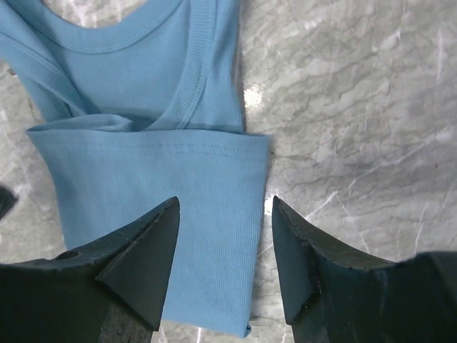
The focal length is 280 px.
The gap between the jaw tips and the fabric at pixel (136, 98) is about 131 millimetres.
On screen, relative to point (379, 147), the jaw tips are lower.
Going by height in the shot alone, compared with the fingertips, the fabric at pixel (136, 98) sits higher.
